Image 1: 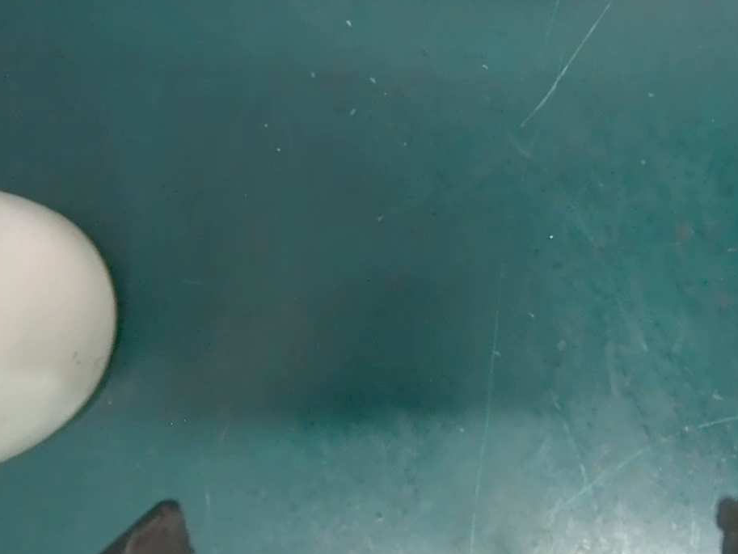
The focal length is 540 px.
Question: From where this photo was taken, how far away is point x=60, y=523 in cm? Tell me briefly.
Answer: The depth is 16.3 cm.

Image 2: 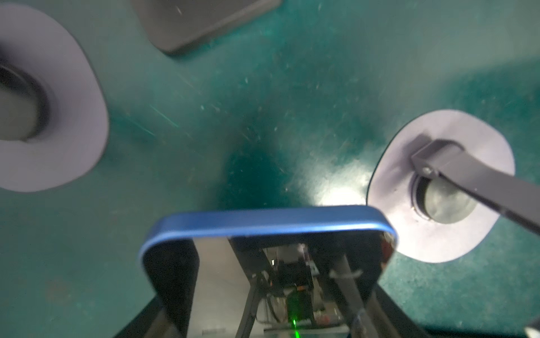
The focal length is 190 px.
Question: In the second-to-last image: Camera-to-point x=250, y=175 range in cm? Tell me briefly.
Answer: Close to 16.3 cm.

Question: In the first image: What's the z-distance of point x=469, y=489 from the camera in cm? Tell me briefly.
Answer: It's about 15.4 cm away.

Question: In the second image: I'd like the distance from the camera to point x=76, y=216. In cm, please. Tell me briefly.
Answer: The camera is 10.9 cm from point x=76, y=216.

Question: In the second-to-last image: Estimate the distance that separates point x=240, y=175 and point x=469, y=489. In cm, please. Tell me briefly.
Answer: Around 10.5 cm, point to point.

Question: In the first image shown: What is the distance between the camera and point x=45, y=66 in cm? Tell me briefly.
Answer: Looks like 16.9 cm.

